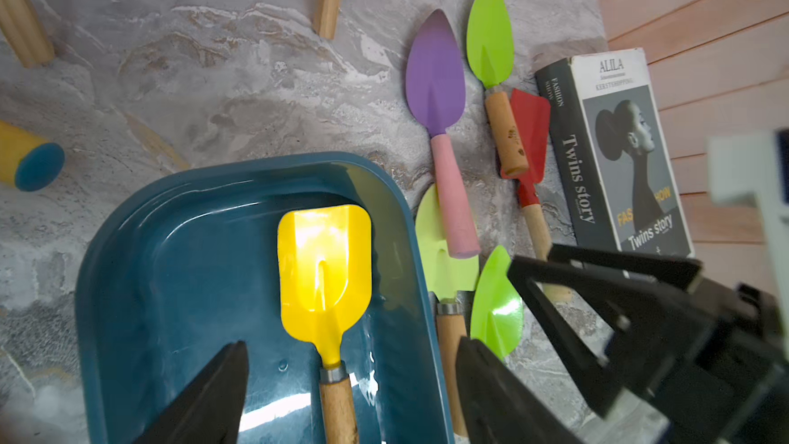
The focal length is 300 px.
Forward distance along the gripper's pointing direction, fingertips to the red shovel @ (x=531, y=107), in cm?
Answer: 27.0 centimeters.
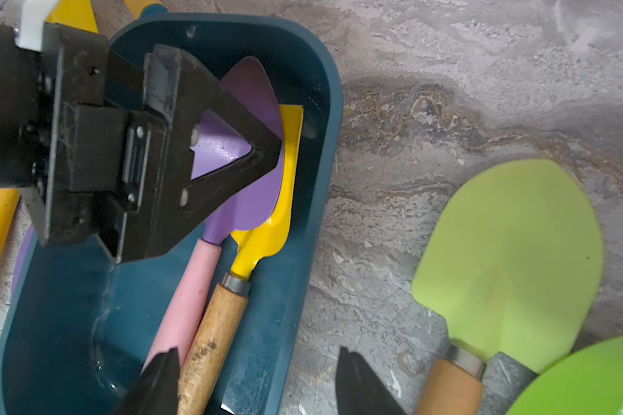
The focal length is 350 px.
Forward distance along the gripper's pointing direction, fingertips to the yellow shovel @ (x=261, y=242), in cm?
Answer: 11.2 centimeters.
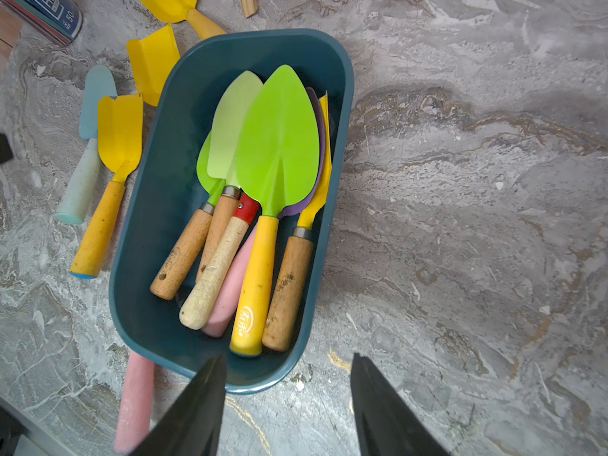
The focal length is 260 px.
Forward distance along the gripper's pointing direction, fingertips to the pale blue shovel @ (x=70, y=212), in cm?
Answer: 19.0 centimeters.
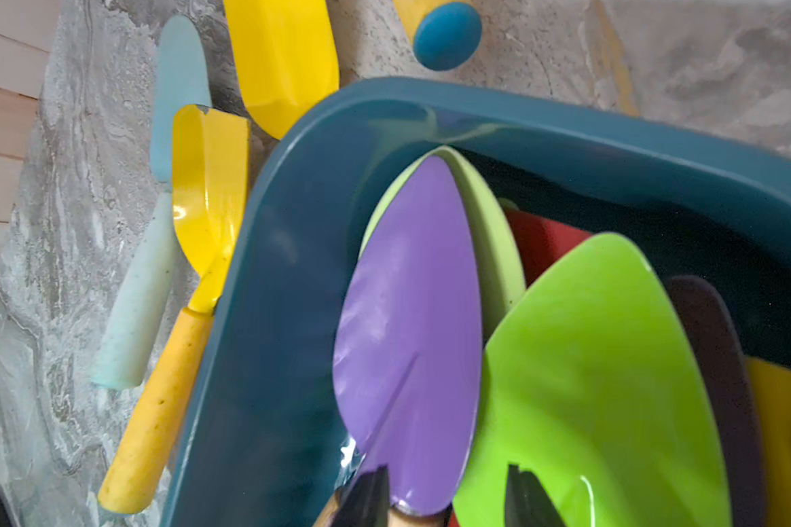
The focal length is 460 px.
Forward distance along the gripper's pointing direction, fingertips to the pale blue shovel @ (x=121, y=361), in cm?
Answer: 12.7 centimeters.
